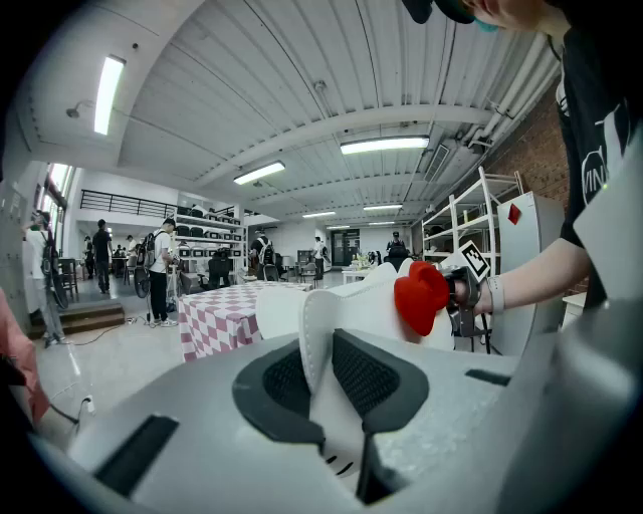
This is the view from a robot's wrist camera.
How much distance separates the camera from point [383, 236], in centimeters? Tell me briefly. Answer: From the lens, point [383, 236] is about 551.4 cm away.
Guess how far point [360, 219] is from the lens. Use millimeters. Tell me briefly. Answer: Measured from the camera, point [360, 219] is 5408 mm away.
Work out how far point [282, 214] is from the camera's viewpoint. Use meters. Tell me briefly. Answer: In camera coordinates, point [282, 214] has a depth of 5.432 m.
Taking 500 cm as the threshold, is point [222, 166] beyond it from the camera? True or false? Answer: false
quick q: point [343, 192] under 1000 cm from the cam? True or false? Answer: true
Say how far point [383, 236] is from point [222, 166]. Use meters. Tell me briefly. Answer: The distance of point [383, 236] from point [222, 166] is about 5.385 m.
